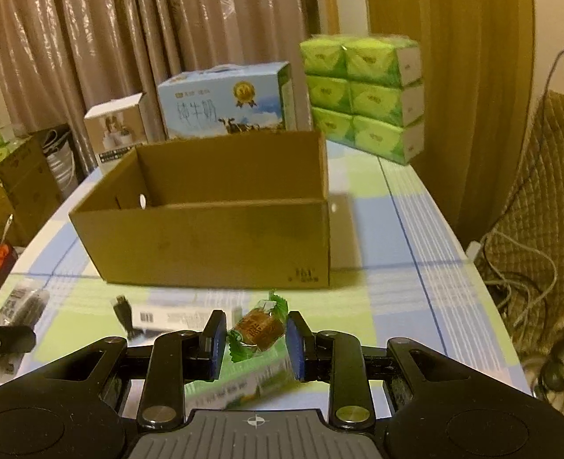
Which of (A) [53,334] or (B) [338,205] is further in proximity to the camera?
(B) [338,205]

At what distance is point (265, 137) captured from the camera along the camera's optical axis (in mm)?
513

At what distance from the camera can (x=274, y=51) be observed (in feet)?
4.654

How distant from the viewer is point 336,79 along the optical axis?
2.175ft

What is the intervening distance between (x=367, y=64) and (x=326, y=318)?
48.5 centimetres

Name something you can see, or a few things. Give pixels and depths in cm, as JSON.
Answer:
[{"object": "white barcoded packet", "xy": [172, 318], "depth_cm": 34.6}, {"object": "cardboard box", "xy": [212, 243], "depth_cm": 37.7}, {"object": "small candy", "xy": [258, 329], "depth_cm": 13.0}, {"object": "green flat box", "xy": [238, 389], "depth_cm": 26.7}]

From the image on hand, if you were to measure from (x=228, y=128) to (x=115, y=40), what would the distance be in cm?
116.1

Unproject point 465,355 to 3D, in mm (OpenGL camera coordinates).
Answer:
(204, -135, -303)

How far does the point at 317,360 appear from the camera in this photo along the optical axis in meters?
0.095

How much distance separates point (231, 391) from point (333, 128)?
25.23 inches

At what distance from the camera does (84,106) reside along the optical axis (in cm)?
144.7

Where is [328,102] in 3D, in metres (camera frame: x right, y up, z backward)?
(0.111, 0.292, -0.721)

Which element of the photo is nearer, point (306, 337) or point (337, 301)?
point (306, 337)

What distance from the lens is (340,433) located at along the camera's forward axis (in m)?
0.052

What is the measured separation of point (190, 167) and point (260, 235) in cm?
26.3

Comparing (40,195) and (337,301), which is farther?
(40,195)

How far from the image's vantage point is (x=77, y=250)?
526 mm

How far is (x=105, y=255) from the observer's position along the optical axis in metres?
0.412
